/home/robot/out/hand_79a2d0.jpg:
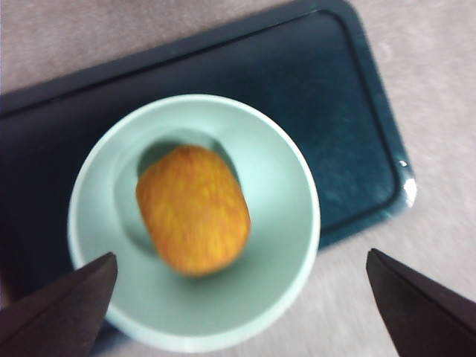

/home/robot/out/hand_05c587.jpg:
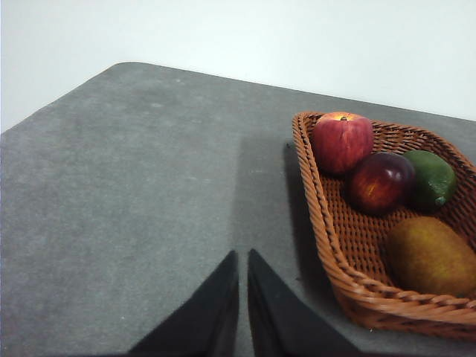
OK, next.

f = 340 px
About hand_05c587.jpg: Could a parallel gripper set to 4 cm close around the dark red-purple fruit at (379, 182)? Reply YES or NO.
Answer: NO
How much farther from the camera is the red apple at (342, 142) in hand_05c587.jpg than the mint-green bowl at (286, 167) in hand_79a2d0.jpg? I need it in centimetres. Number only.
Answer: 17.7
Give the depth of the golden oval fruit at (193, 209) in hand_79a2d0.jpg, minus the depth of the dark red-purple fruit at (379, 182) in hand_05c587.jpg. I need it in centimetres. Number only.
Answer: -14.6
